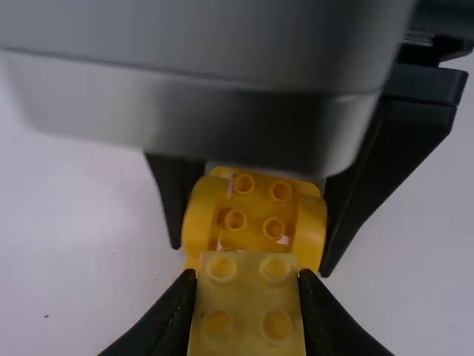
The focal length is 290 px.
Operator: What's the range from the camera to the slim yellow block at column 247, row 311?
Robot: 87mm
